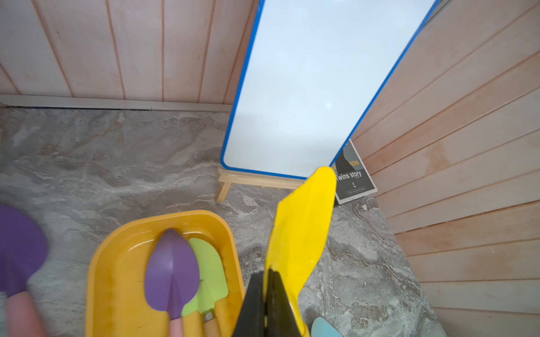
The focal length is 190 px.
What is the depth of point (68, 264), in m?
0.24
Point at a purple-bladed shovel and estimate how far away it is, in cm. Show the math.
Pixel: (171, 277)
Endpoints: (145, 274), (197, 291)
Size in pixels = sqrt((197 - 145)^2 + (291 - 274)^2) = 55 px
Physical size ≈ 7.3 cm
Distance from the camera = focal length * physical size / size in pixels = 190 * 7.3 / 55 = 25.2 cm
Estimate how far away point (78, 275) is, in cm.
23.9
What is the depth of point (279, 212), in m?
0.09
